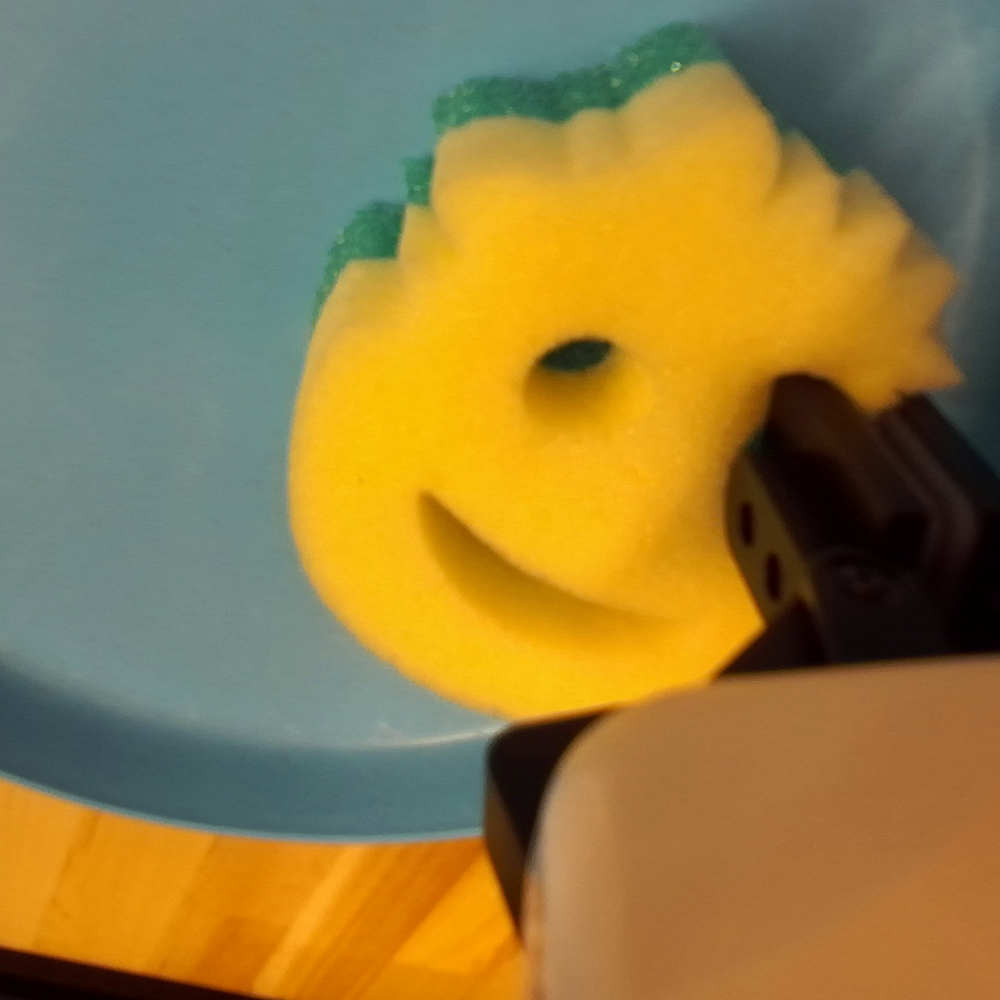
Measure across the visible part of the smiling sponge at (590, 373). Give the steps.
Actual span ≈ 9.7 cm
Opposite edges: (370, 650), (781, 134)
Span in pixels = sqrt((781 - 370)^2 + (650 - 134)^2) = 660 px
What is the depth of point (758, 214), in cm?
13.3
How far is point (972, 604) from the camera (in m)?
0.117
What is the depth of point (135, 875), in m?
0.299
